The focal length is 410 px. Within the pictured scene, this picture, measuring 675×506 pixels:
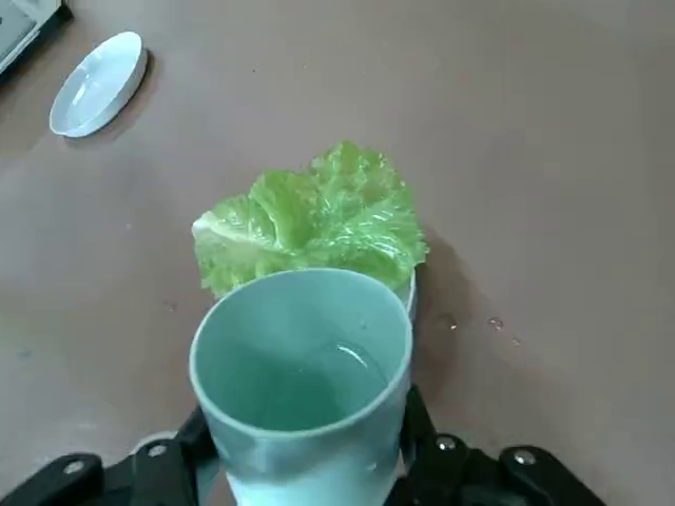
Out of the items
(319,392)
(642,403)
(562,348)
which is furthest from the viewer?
(562,348)

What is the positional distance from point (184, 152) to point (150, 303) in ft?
0.571

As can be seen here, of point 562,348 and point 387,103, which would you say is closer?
point 562,348

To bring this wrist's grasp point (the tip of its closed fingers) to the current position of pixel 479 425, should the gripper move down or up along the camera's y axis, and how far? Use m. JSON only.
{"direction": "down", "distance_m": 0.039}

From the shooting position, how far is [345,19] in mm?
418

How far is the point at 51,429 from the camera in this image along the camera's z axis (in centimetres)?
37.1

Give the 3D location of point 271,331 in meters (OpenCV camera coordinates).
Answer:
(-0.023, 0.027, 0.143)

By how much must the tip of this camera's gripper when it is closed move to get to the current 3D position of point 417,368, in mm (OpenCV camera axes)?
(56, 15, 94)

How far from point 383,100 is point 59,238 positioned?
423mm

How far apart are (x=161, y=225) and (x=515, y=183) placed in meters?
0.332

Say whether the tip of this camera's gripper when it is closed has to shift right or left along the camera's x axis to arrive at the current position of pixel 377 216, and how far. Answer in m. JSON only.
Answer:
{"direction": "right", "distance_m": 0.030}

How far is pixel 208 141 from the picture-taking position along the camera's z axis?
0.438m

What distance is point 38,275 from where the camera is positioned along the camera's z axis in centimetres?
48.4

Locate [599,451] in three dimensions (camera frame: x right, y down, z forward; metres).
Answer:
(0.126, 0.095, 0.196)

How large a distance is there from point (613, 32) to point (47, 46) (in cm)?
96.0

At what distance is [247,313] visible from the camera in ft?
0.444

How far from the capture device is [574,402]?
0.208 m

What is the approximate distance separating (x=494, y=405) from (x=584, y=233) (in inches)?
4.44

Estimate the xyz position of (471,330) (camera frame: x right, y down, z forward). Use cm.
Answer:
(8.0, 4.5, 24.4)

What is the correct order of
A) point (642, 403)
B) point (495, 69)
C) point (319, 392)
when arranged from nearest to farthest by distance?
point (319, 392)
point (642, 403)
point (495, 69)

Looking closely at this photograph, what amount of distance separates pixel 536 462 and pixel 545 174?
0.215 metres

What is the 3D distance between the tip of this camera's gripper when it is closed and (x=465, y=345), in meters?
0.121

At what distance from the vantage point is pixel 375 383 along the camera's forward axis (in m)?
0.143

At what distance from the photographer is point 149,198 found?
1.460ft

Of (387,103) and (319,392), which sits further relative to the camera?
(387,103)

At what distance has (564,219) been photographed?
245mm
